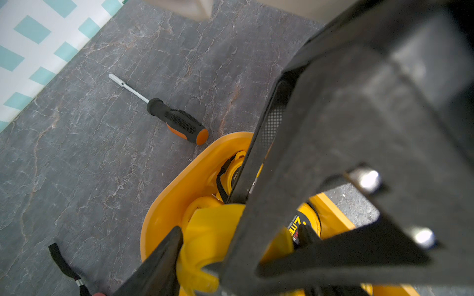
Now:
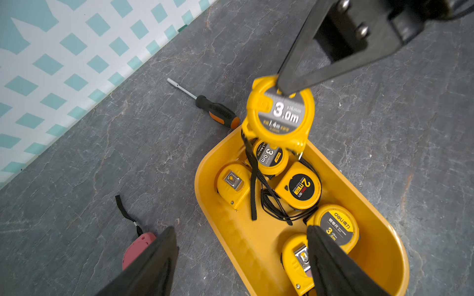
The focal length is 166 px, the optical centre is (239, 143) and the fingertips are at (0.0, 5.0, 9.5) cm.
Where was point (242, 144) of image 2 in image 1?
[213, 168]
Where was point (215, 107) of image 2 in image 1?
[173, 117]
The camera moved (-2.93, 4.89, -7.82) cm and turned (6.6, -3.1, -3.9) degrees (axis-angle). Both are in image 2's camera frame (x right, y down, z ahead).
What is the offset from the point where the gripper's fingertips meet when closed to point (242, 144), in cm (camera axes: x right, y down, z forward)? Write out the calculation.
Match in image 1: (213, 168)
Lens distortion: small
Corrected for the turn = (213, 168) rotated by (-6.6, 3.1, 3.9) degrees = (219, 186)
Shift in y = 186 - 144 = 42 px
Pixels from centre = 186 - 143 = 43 px
Depth = (focal length · move down - pixels from centre · move ahead) / shift = (166 · 4.89 - 43 · (-7.82)) / 42 = (811.74 - (-336.26)) / 42 = 1148 / 42 = 27.3 cm
Right of the camera = (x - centre x) · depth / focal length = (242 - 239) · 27.3 / 166 = 0.5 cm
Down from the camera = (y - centre y) · depth / focal length = (144 - 143) · 27.3 / 166 = 0.2 cm
From the fingertips = (right, down, depth) - fingertips = (0.5, 0.2, 27.3) - (0.0, 5.0, 9.5) = (0.5, -4.8, 17.8) cm
Is that point where the fingertips would close? no
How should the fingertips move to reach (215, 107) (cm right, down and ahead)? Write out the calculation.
Match in image 1: (173, 117)
Lens distortion: small
Corrected for the turn = (173, 117) rotated by (-6.6, 3.1, 3.9) degrees = (185, 133)
Shift in x = 185 - 215 = -30 px
Pixels from centre = 185 - 239 = -54 px
Depth = (focal length · move right - pixels from centre · move ahead) / shift = (166 · (-2.93) - (-54) · (-7.82)) / (-30) = (-486.38 - 422.28) / (-30) = -908.66 / (-30) = 30.3 cm
Right of the camera ≈ -4.4 cm
Down from the camera ≈ -6.1 cm
From the fingertips = (right, down, depth) - fingertips = (-4.4, -6.1, 30.3) - (0.0, 5.0, 9.5) = (-4.4, -11.1, 20.8) cm
Is that point where the fingertips would close? no
